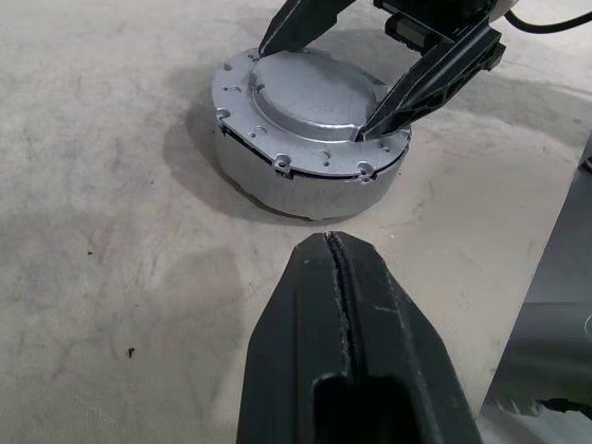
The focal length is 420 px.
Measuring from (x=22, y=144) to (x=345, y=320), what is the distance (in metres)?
0.194

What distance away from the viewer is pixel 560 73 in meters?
0.335

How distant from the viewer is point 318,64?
20.6 cm

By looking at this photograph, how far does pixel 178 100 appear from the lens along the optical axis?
232 mm

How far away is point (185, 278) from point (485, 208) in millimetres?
154

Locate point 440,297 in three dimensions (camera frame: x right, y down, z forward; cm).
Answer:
(6.0, 3.2, 18.0)

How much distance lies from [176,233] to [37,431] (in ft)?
0.270

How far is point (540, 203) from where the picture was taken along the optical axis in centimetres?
23.0

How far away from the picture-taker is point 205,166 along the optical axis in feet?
0.672

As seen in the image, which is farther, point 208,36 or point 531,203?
point 208,36

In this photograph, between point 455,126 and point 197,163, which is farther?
point 455,126

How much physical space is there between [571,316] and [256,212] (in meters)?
0.354

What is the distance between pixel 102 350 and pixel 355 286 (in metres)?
0.109

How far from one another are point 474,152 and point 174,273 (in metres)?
0.185

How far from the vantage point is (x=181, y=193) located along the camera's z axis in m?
0.192

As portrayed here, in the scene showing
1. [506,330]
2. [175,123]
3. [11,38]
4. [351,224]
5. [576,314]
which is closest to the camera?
[506,330]

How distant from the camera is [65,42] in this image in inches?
9.77

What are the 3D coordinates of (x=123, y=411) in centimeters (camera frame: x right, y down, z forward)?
(-5.4, 6.0, 13.3)

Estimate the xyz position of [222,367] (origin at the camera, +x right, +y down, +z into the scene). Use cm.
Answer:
(-2.5, 5.0, 14.7)

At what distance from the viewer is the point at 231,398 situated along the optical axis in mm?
141

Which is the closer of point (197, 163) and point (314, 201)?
point (314, 201)

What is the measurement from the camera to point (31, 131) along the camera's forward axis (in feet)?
0.657

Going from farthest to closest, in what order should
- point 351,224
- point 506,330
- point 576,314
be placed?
point 576,314, point 351,224, point 506,330
